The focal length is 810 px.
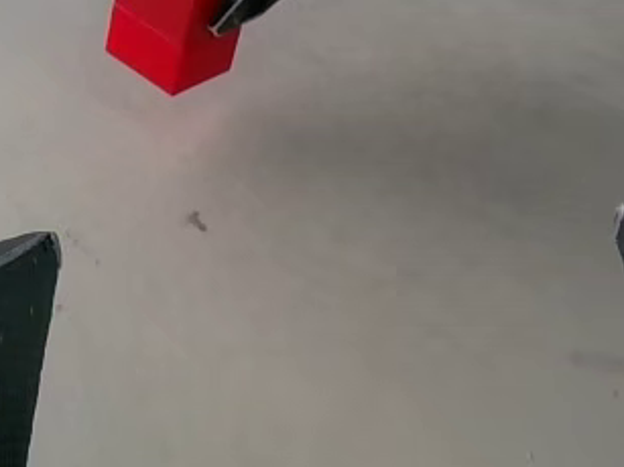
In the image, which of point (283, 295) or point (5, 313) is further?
point (283, 295)

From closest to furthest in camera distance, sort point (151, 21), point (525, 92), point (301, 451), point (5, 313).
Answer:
1. point (5, 313)
2. point (301, 451)
3. point (151, 21)
4. point (525, 92)

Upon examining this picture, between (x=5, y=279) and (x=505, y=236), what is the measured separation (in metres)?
0.202

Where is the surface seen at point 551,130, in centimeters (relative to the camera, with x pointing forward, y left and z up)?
(30.9, -9.0, 3.9)

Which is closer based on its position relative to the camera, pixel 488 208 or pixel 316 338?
pixel 316 338

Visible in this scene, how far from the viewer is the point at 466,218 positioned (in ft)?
0.863

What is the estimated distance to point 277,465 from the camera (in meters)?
0.188

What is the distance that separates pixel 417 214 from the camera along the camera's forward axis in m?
0.260

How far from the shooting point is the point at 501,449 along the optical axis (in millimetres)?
204

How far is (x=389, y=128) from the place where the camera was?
0.943 feet

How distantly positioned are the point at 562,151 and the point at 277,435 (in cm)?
16.7

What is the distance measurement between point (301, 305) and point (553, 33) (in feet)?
0.690

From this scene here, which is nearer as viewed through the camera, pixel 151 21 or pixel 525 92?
pixel 151 21

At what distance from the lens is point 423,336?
22.5 centimetres

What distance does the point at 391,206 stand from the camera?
25.9 centimetres

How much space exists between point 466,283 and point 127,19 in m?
0.132

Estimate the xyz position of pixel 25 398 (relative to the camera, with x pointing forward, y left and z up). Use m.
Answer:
(0.089, 0.032, -0.019)

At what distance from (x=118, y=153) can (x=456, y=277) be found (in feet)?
0.364

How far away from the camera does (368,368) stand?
213 mm

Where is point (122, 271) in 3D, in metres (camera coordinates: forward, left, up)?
(0.219, 0.052, -0.010)

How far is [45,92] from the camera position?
10.41 inches

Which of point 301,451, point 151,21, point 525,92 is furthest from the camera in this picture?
point 525,92

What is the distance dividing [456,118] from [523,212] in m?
0.049
